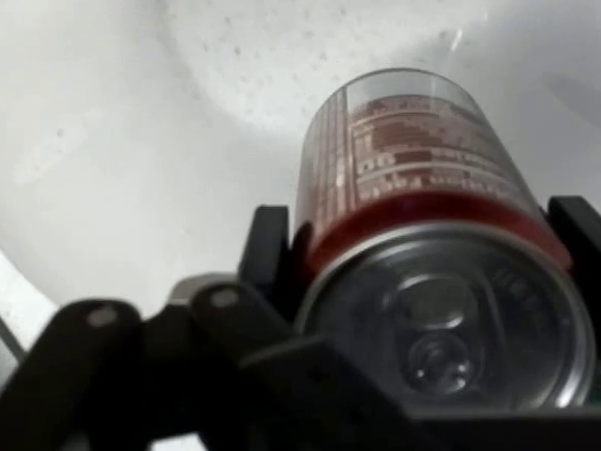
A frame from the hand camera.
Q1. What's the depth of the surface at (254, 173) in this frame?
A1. ~295 mm

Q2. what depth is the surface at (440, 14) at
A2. ~263 mm

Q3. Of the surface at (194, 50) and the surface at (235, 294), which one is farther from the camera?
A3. the surface at (194, 50)

